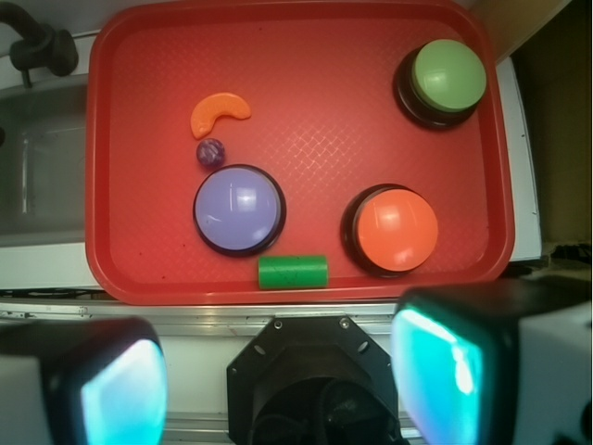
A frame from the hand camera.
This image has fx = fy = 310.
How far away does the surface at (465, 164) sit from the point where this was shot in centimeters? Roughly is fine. 30
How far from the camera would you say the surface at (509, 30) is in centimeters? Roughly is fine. 27
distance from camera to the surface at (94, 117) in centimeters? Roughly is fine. 28
